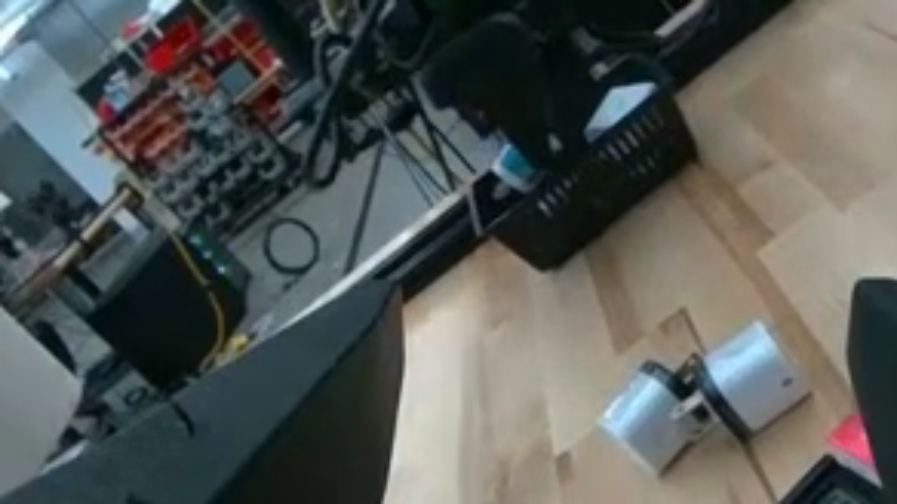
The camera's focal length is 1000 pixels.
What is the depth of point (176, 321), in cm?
414.3
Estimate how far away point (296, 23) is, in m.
1.19
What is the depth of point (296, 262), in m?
4.29
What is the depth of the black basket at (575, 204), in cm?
62.3
